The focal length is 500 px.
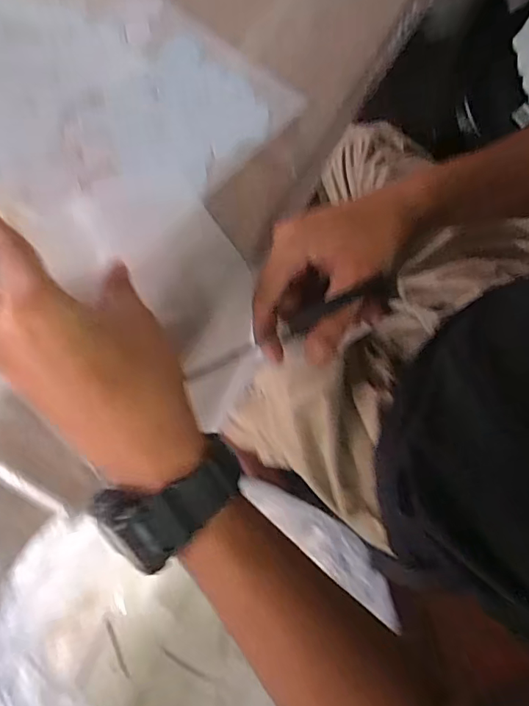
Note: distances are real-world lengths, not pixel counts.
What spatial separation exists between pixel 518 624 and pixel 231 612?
0.866 ft

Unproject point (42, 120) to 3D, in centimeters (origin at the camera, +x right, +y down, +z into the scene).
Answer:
(-15.4, -16.1, 34.1)

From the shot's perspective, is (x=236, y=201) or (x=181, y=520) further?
(x=236, y=201)

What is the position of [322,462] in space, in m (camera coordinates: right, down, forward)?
(0.060, 0.111, 0.510)

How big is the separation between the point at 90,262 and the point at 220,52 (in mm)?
181

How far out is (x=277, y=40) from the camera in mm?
356

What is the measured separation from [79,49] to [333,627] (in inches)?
16.17

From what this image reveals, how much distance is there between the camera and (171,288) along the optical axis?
309mm

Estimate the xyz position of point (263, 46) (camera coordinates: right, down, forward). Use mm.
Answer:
(-1, -219, 353)

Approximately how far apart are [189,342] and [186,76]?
19.7 cm

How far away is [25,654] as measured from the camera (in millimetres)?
670

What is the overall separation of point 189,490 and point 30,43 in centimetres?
35.0

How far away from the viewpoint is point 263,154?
0.330m

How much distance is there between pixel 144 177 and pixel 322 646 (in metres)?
0.295

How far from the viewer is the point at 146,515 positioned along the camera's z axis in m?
0.208

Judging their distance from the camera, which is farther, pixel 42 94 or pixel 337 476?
pixel 337 476

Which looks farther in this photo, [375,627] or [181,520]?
[375,627]

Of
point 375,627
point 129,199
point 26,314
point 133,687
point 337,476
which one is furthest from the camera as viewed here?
point 133,687

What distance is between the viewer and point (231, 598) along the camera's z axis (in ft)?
0.784

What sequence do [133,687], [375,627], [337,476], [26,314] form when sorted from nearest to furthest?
[26,314], [375,627], [337,476], [133,687]

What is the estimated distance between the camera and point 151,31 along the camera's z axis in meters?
0.358

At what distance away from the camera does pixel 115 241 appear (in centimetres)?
31.3

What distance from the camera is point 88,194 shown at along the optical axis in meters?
0.324
